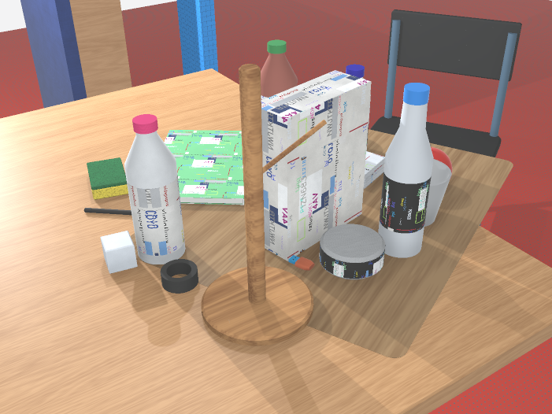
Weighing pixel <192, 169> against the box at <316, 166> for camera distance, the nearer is the box at <316, 166>.
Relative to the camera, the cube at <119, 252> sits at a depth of 830 millimeters.
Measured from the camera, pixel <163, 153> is 792 millimeters away.
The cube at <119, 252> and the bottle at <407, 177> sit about 380 millimeters from each other.
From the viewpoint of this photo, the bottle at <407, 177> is 800 millimeters away.
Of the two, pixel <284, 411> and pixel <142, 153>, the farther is pixel <142, 153>.
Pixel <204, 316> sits 754 millimeters from the camera.
